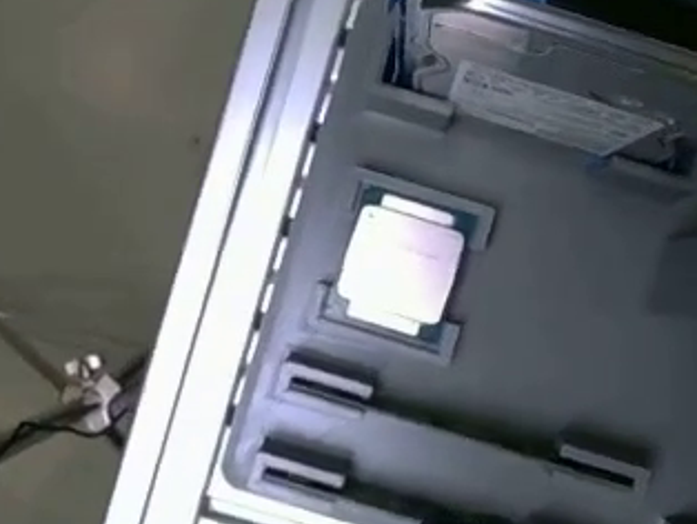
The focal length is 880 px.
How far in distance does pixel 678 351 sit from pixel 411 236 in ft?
0.379

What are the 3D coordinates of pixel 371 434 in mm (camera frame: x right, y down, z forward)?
(10, 68, 342)

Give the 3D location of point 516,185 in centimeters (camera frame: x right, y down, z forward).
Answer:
(6.6, -3.0, 34.2)

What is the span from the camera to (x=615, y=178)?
326 millimetres

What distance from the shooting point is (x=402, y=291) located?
13.03 inches

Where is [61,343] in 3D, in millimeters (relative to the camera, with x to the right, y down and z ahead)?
(-405, 116, 1255)

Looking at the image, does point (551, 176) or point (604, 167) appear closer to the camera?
point (604, 167)

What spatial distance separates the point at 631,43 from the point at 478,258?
0.151m

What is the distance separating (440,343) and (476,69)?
0.386 feet

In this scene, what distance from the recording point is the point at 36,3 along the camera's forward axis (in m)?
1.275

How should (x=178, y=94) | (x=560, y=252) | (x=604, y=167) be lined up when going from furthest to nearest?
1. (x=178, y=94)
2. (x=560, y=252)
3. (x=604, y=167)

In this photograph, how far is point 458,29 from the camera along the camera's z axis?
0.222 metres

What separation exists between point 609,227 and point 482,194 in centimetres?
5.2

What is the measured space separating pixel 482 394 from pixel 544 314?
0.040 metres

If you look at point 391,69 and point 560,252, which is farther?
point 560,252

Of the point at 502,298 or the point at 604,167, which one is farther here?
the point at 502,298

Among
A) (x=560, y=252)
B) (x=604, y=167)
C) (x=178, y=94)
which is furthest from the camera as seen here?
(x=178, y=94)

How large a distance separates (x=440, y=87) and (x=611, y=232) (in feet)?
0.323

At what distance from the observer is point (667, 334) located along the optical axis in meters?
0.338

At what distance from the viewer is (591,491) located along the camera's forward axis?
33.7 cm

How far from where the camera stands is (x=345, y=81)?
1.143 ft

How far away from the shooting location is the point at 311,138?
35.9 centimetres

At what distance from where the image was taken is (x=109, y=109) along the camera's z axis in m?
1.261
